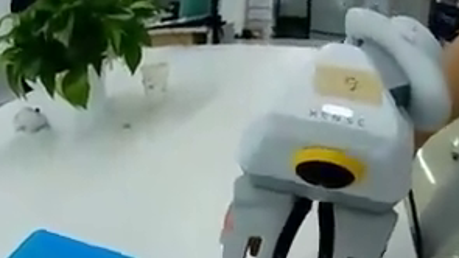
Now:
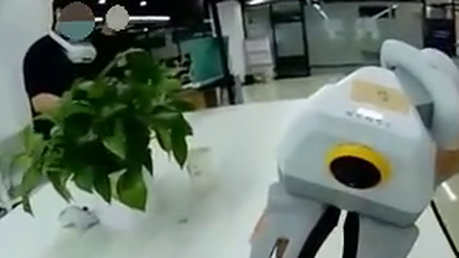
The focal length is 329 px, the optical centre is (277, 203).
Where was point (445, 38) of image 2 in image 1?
[450, 24]
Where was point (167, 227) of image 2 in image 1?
[110, 131]
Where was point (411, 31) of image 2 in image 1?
[418, 13]
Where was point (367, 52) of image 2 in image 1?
hidden
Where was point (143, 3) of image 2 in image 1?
out of view
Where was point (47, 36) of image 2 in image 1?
out of view
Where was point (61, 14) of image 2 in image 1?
out of view
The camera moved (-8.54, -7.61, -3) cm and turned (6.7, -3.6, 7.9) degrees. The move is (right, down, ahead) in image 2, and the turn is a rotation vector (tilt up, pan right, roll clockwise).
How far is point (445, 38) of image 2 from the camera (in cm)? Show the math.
In image 1: (450, 24)
Lens distortion: too large to triangulate
Depth ≈ 509.2 cm
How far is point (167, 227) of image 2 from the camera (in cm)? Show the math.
In image 1: (110, 131)
Lens distortion: too large to triangulate
Depth ≈ 61.9 cm
